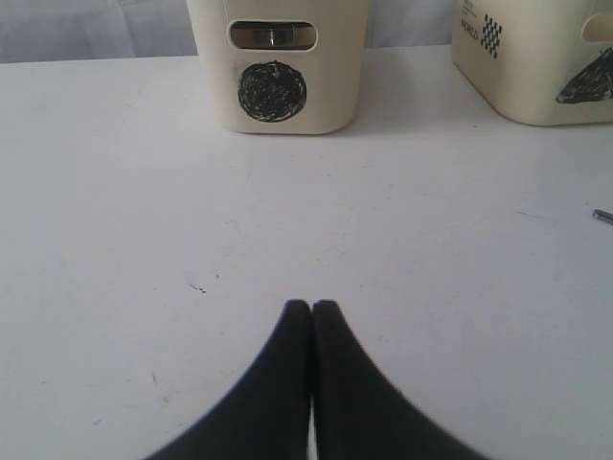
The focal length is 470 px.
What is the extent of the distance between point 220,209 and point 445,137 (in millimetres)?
248

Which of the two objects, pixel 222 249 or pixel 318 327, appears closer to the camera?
pixel 318 327

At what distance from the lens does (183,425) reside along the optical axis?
252 mm

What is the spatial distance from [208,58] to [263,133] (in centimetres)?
9.2

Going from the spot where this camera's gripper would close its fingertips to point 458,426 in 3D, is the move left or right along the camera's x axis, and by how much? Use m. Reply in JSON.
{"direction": "right", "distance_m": 0.079}

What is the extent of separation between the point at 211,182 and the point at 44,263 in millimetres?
148

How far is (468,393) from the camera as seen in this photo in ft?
0.87

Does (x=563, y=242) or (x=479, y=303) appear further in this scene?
(x=563, y=242)

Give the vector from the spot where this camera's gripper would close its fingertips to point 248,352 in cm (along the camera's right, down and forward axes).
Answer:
(-3.6, 5.5, 16.6)

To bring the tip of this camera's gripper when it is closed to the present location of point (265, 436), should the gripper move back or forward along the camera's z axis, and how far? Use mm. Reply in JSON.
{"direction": "back", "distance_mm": 56}

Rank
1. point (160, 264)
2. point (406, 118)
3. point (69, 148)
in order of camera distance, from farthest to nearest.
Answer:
point (406, 118) → point (69, 148) → point (160, 264)

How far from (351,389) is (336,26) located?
38.7cm

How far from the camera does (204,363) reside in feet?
0.92

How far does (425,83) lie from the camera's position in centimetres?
59.6

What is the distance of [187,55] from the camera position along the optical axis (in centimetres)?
74.2

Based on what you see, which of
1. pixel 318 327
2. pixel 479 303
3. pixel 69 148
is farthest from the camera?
pixel 69 148

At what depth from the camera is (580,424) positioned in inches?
9.86

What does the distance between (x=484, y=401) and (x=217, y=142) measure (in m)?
0.34

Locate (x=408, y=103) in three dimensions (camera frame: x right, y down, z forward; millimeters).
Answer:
(121, -124, 554)

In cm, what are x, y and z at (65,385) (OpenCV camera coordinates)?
(-13.6, 10.1, 27.1)

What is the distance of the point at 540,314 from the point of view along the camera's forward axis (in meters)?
0.31

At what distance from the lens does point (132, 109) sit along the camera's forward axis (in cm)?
54.9

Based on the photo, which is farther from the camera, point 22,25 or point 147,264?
point 22,25

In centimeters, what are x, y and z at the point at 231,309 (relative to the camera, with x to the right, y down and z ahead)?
(-4.9, 6.6, 31.2)

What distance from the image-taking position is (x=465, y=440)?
0.24 meters

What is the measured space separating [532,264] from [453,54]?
37.9 cm

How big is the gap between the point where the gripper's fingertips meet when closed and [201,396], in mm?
172
